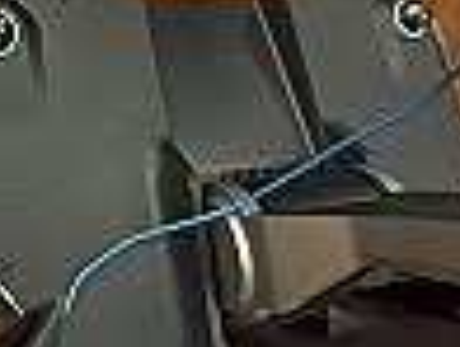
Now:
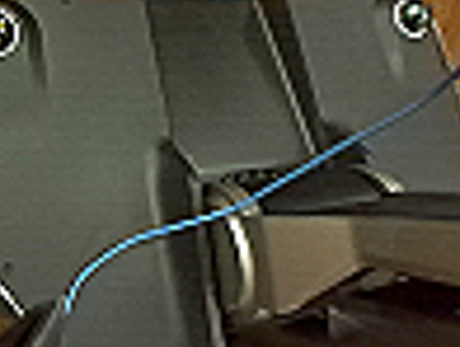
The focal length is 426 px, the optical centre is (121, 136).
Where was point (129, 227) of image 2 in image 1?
[128, 227]
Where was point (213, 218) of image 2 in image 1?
[212, 217]
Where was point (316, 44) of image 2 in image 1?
[316, 44]
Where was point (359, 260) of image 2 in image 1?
[358, 259]
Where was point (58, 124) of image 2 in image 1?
[58, 124]
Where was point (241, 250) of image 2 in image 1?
[241, 250]
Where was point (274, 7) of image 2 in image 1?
[274, 7]
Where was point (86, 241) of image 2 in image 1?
[86, 241]
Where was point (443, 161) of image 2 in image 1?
[442, 161]
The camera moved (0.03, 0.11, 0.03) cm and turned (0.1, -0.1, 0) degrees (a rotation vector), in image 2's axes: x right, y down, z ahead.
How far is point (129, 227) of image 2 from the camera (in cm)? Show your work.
In image 1: (128, 227)
Lens distortion: small
Without the rotation = (128, 227) rotated by (-0.1, 0.1, 0) degrees = (129, 228)
Shift in y = 228 − 227 = 1 px, too small to triangulate
Depth by eye ≈ 40.5 cm
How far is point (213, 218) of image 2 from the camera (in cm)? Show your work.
In image 1: (212, 217)
Lens distortion: small
Without the rotation = (212, 217) rotated by (-0.1, 0.1, 0) degrees = (213, 218)
Shift in x = 213 − 213 = 0 px, too small to triangulate
Depth by eye ≈ 36.8 cm
